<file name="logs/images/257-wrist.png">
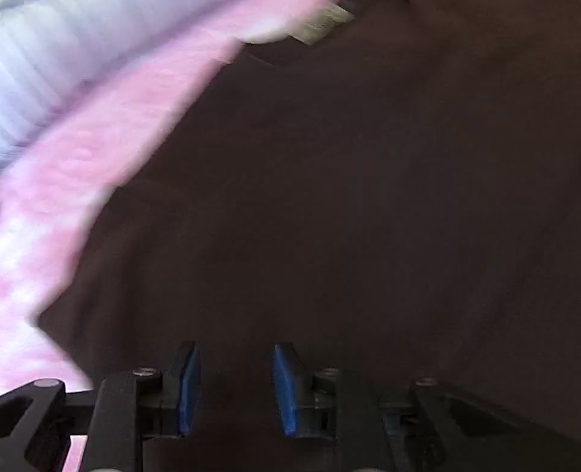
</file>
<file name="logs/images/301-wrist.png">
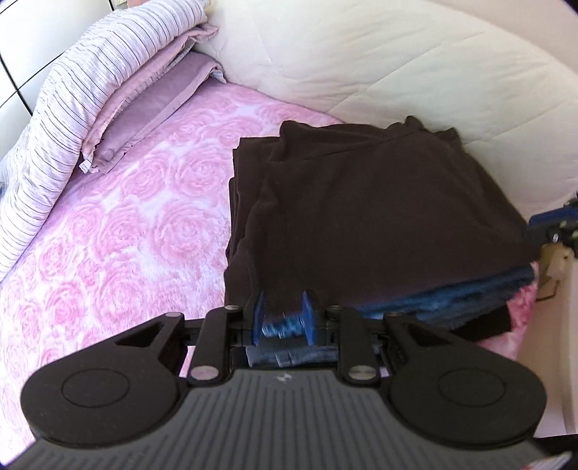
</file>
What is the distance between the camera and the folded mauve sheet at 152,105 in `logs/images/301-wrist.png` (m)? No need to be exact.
0.59
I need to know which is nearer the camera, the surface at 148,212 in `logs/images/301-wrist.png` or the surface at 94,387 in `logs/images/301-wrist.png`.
surface at 94,387 in `logs/images/301-wrist.png`
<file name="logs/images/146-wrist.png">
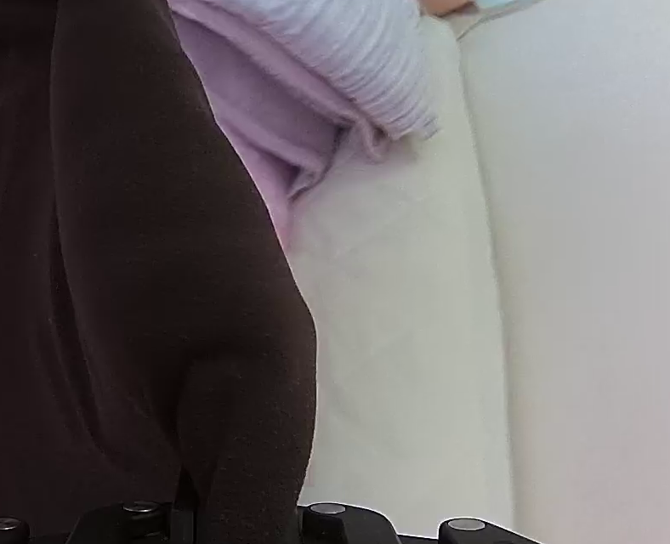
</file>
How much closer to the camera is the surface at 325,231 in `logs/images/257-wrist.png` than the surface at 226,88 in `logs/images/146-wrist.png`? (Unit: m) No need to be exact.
0.69
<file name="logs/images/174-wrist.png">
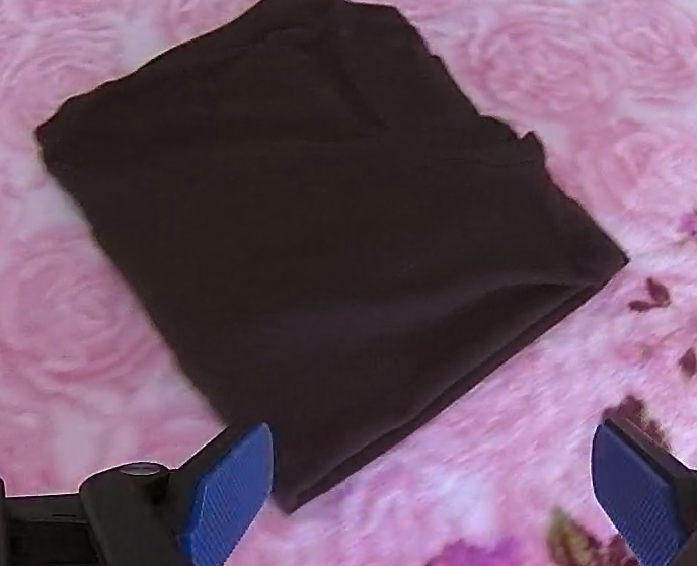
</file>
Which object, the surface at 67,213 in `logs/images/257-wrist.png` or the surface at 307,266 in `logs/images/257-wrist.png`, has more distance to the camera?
surface at 67,213 in `logs/images/257-wrist.png`
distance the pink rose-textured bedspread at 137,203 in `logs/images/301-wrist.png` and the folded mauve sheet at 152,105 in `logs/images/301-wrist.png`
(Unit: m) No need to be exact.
0.30
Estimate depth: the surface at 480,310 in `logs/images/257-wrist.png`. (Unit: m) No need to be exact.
0.16
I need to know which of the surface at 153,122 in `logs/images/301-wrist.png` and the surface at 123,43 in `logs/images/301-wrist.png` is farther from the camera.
surface at 153,122 in `logs/images/301-wrist.png`
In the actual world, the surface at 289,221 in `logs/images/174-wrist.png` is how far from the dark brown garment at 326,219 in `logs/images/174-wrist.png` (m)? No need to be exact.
0.02
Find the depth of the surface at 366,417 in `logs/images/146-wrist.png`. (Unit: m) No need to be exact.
0.71
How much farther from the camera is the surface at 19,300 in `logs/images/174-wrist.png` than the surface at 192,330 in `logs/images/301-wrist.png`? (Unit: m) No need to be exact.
0.34
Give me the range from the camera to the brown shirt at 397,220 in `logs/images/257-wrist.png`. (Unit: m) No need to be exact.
0.20
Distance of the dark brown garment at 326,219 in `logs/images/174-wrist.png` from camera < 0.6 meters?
yes
